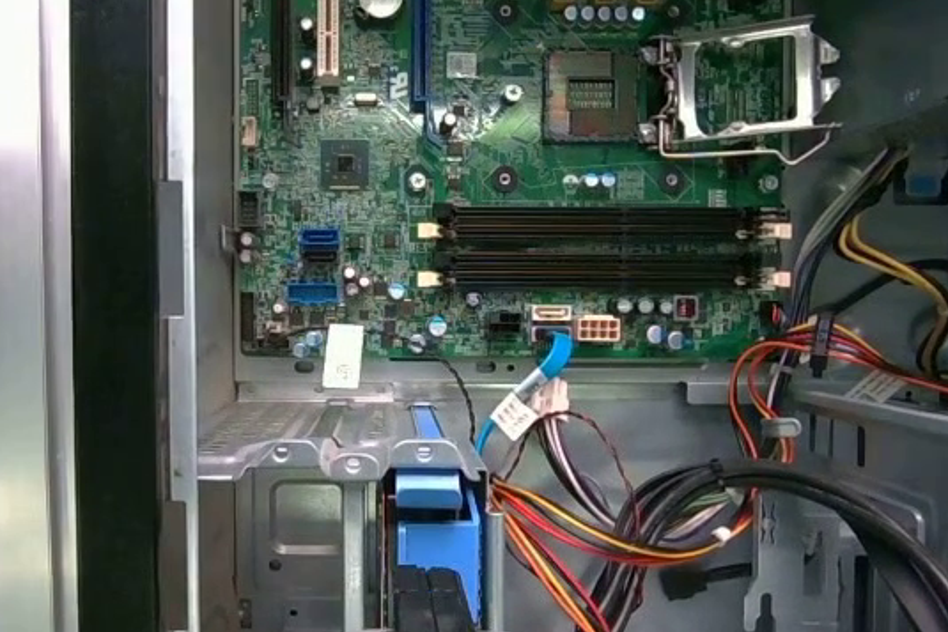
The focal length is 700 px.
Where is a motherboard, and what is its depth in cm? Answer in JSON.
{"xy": [466, 186], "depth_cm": 31.4}
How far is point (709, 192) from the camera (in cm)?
31.3
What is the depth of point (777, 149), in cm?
30.3
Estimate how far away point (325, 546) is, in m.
0.334
